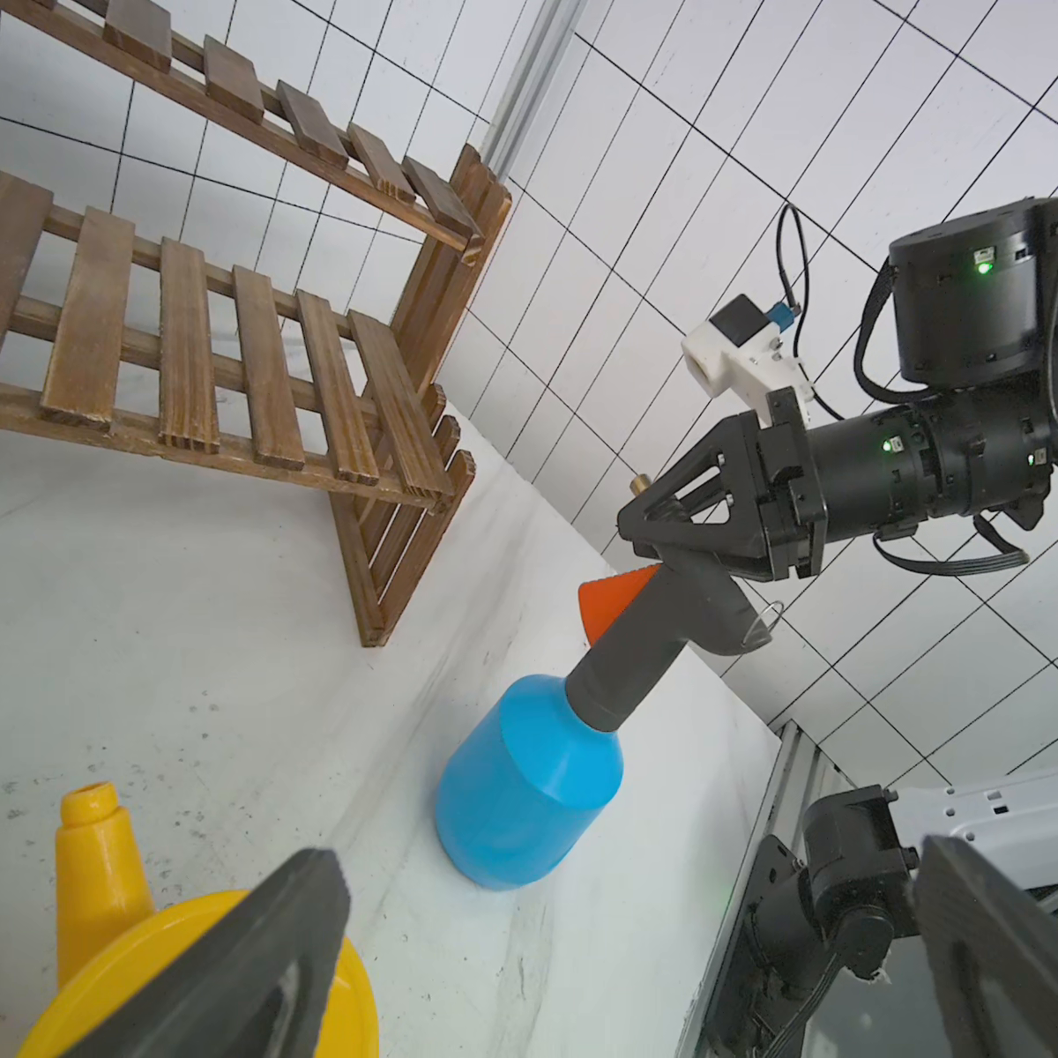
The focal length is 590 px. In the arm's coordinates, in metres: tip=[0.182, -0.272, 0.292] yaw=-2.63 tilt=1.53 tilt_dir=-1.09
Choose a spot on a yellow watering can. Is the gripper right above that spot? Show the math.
Yellow watering can: at (121, 942)
Going straight down, the gripper lands: below the picture
Gap right in the picture ≈ -0.067 m
Gap up in the picture ≈ 0.042 m
Picture right, in the arm's axes = (cos(yaw), sin(yaw)) = (cos(-2.63), sin(-2.63)) = (-0.872, -0.490)
Picture up, in the arm's axes = (-sin(yaw), cos(yaw)) = (0.490, -0.872)
Move = gap right × picture right + gap up × picture up = -0.067 × (-0.872, -0.490) + 0.042 × (0.490, -0.872) = (0.079, -0.004) m
Target = tip + move = (0.182, -0.272) + (0.079, -0.004) = (0.261, -0.276) m
Distance to move = √(0.079² + (-0.004)²) = 0.079 m
Lined up (within 0.02 m)? 0.079 ≥ 0.02, so no
